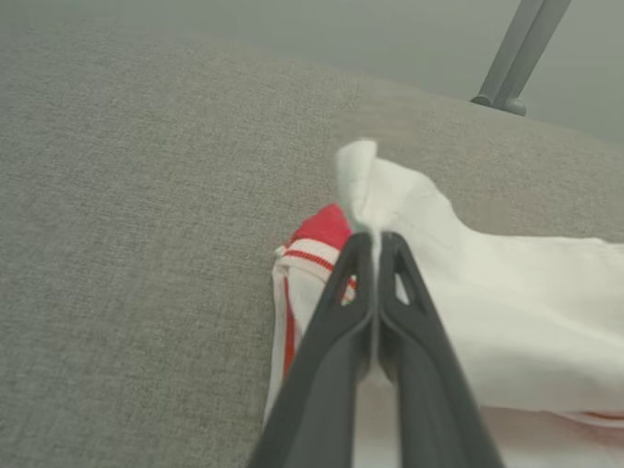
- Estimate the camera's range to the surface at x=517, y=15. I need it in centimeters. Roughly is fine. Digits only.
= 60
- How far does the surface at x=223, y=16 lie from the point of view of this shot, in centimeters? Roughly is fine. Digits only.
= 63
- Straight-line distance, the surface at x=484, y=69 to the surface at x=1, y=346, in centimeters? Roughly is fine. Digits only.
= 68
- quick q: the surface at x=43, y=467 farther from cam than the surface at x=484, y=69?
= no
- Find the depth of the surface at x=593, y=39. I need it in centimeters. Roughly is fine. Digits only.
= 59
